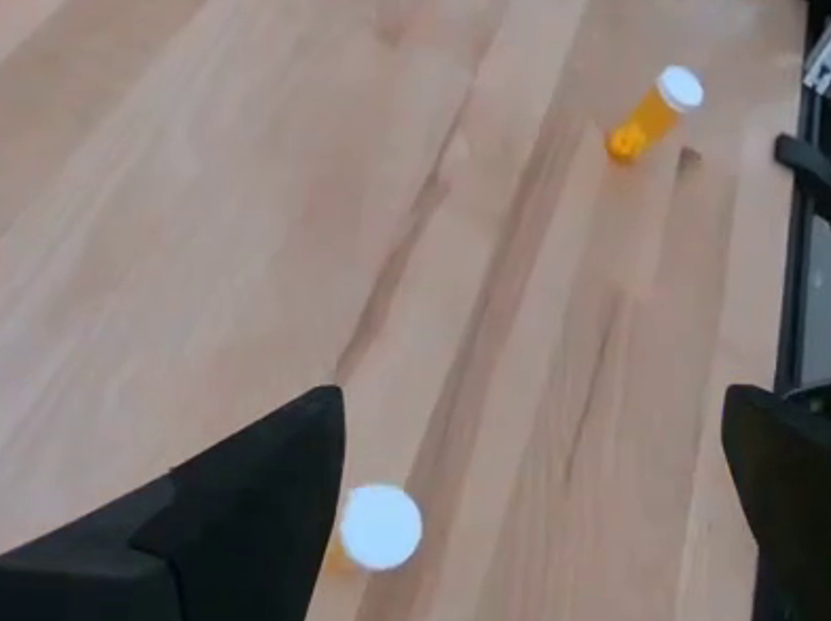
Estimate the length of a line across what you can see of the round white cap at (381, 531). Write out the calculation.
Actual span ≈ 2.6 cm
Endpoints: (381, 484), (381, 569)
Span in pixels = 569 - 484 = 85 px
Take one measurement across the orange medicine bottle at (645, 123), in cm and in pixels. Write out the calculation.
Actual span ≈ 6.6 cm
Endpoints: (613, 156), (695, 74)
Span in pixels = √((695 - 613)² + (156 - 74)²) = 116 px
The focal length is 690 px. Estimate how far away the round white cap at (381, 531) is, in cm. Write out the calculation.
Depth = focal length × actual span / span in pixels = 690 × 2.6 / 85 = 21.1 cm
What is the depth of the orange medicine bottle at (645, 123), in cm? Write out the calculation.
Depth = focal length × actual span / span in pixels = 690 × 6.6 / 116 = 39.3 cm
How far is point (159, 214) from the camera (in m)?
0.29
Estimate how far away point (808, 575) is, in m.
0.09
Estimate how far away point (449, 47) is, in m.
0.40
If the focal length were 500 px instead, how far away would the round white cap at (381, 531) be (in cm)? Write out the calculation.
Depth = focal length × actual span / span in pixels = 500 × 2.6 / 85 = 15.3 cm
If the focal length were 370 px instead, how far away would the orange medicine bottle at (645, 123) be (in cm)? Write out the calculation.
Depth = focal length × actual span / span in pixels = 370 × 6.6 / 116 = 21.1 cm
